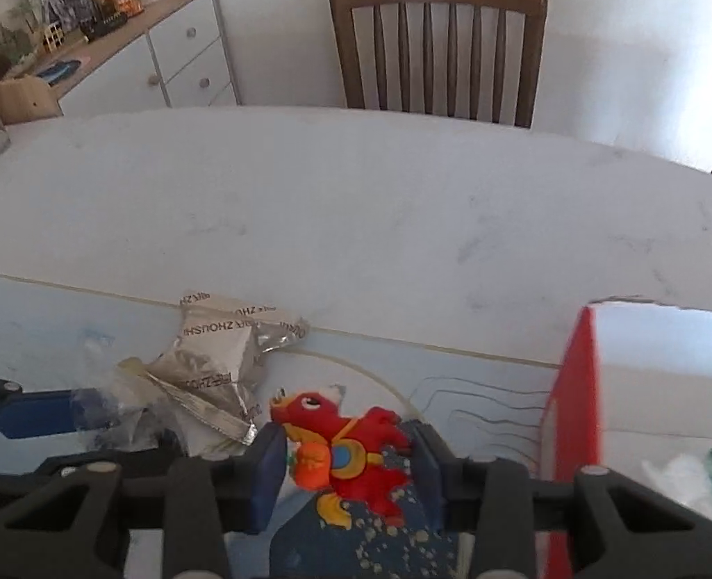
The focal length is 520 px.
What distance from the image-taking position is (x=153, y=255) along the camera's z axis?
1.192 feet

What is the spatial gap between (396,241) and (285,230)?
3.23 inches

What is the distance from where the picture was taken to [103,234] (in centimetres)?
38.0

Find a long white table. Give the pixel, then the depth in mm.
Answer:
[362, 201], 397 mm

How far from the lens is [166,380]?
0.278m

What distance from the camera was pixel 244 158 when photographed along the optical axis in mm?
439

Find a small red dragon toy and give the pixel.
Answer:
(344,453)

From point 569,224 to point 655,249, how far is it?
75 mm

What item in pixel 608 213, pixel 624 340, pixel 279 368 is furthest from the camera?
pixel 608 213

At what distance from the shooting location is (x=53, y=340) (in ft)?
1.031

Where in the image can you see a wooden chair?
(436, 46)

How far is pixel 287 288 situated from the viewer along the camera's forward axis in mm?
341

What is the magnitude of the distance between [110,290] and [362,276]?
7.14 inches

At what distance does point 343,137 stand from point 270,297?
0.192 m

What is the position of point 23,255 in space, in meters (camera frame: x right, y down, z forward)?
(-0.280, -0.032, 0.370)

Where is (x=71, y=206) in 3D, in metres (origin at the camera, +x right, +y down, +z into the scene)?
(-0.254, -0.076, 0.407)

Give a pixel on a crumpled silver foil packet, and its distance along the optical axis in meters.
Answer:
(216, 359), 0.291 meters

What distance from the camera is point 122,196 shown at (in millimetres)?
411

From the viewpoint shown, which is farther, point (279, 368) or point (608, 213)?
point (608, 213)

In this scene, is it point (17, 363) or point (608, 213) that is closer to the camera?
point (17, 363)

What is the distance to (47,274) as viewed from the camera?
1.163 ft

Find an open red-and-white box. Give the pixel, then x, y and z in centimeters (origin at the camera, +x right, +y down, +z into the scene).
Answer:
(576, 397), at (9.2, 4.4, 19.8)
